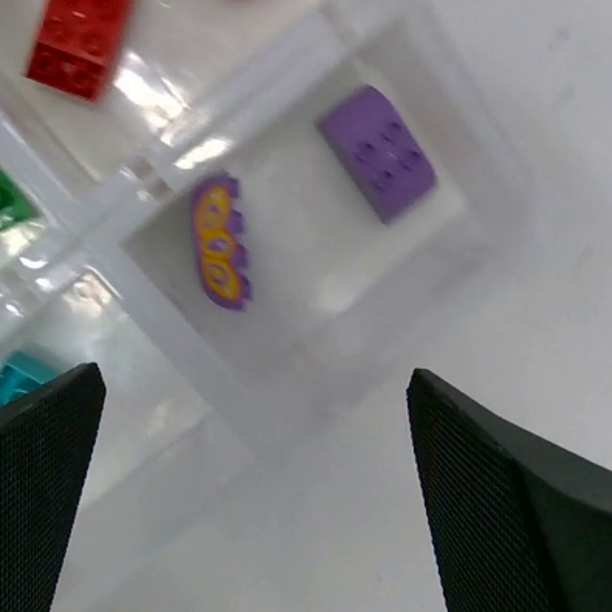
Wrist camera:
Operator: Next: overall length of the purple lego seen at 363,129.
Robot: 6 cm
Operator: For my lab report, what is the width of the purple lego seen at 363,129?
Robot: 3 cm
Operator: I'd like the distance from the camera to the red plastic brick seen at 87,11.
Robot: 26 cm
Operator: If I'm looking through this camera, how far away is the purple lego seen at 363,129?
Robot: 29 cm
